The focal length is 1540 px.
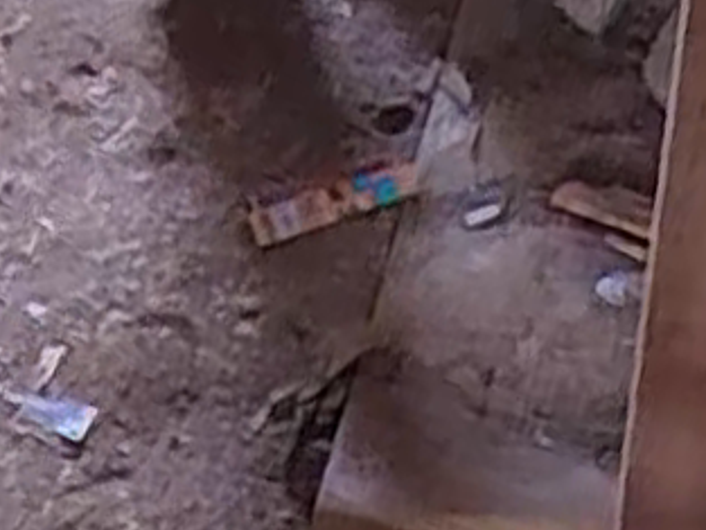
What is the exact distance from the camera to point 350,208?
1.01 metres

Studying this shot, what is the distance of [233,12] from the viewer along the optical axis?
50.44 inches

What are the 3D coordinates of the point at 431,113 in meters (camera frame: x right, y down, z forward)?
(0.056, -0.108, 1.102)

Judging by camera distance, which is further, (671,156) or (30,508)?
(30,508)

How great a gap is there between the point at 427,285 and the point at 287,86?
296 mm

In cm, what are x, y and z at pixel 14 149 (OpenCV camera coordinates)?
(-25.3, -8.6, 114.9)

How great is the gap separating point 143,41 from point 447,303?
0.41 m

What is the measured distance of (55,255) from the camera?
1.05 m

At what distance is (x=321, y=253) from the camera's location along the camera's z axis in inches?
39.28

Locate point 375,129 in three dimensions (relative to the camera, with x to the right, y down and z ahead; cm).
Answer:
(1.7, -10.0, 113.4)

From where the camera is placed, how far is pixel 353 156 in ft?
3.47

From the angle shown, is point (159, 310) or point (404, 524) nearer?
point (404, 524)

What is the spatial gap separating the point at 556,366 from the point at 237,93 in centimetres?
41.1

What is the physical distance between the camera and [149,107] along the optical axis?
115.6 cm

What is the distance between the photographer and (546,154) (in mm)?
1063

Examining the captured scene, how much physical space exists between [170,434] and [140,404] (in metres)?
0.03

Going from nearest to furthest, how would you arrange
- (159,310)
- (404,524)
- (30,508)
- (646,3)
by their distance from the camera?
(404,524), (30,508), (159,310), (646,3)

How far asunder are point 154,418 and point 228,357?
6.0 centimetres

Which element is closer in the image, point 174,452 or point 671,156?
point 671,156

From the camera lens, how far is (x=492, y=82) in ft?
3.63

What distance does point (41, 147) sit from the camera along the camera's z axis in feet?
3.77

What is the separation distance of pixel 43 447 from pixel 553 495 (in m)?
0.31

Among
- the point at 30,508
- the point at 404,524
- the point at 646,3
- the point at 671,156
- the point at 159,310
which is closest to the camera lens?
the point at 671,156
